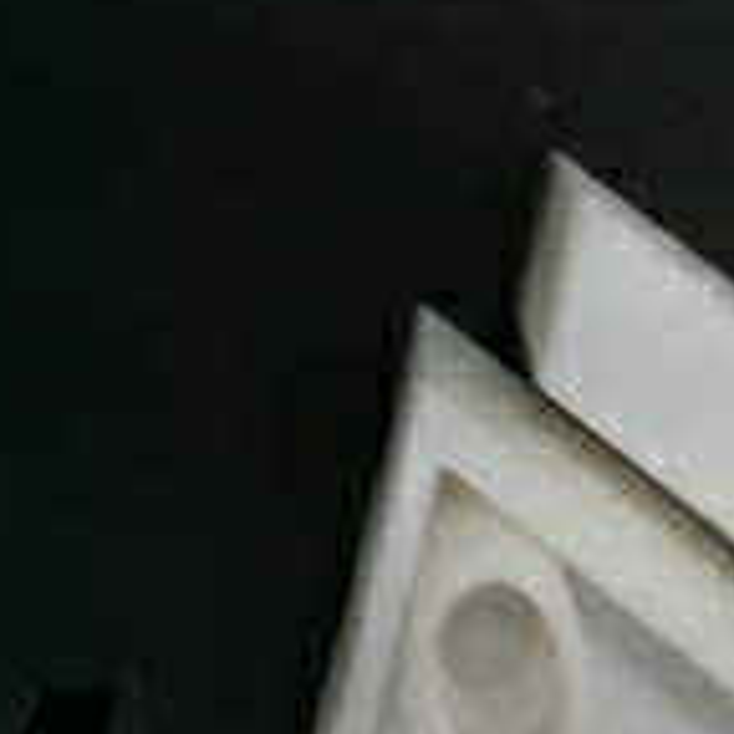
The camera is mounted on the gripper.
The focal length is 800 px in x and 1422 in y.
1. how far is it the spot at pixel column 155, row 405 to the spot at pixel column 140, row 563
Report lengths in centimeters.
2.1
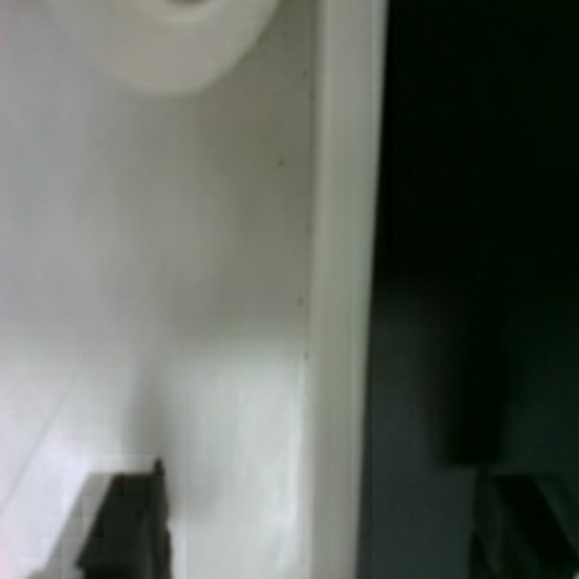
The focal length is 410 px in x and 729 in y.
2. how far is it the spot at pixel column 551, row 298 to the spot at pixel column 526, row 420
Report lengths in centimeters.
1.8
